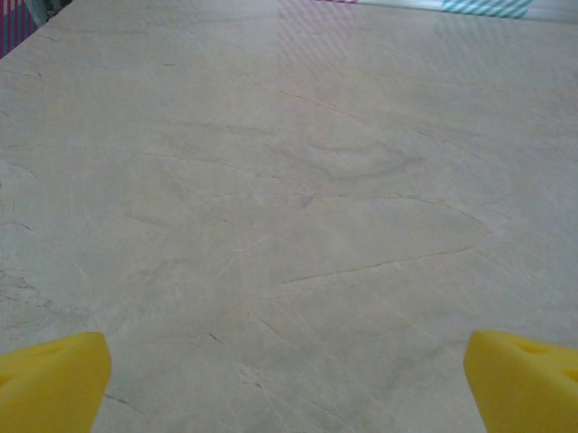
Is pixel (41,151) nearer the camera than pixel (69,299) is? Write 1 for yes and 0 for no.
0
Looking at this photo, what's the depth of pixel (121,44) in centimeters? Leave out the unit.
30.4
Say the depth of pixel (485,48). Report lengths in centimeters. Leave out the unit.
32.5
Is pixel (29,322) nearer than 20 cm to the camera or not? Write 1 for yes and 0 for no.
1
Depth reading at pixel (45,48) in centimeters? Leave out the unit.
29.6
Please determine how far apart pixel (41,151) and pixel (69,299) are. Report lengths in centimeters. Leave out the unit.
11.3
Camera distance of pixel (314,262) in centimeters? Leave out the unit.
17.7
